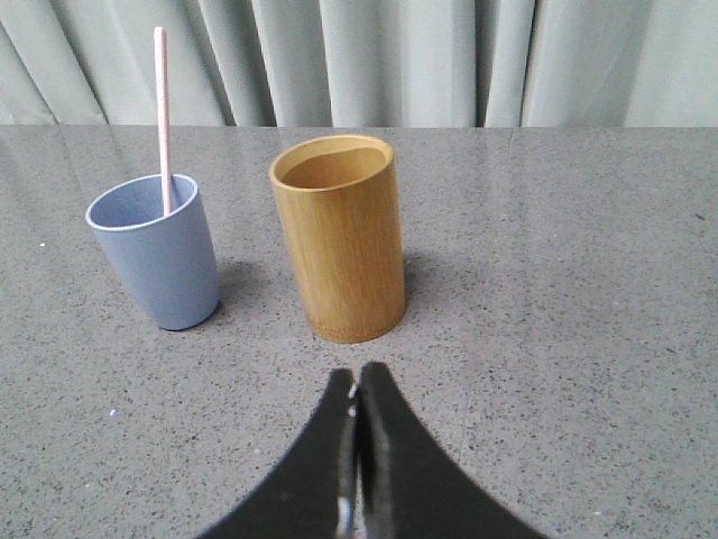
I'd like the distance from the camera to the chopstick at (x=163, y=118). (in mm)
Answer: It's about 406 millimeters away.
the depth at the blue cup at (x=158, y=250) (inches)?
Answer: About 15 inches.
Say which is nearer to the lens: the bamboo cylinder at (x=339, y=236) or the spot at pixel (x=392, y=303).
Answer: Going with the bamboo cylinder at (x=339, y=236).
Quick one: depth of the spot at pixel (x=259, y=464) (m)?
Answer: Around 0.33 meters.
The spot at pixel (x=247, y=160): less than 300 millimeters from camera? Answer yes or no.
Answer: No.
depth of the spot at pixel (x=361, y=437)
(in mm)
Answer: Approximately 88 millimeters.
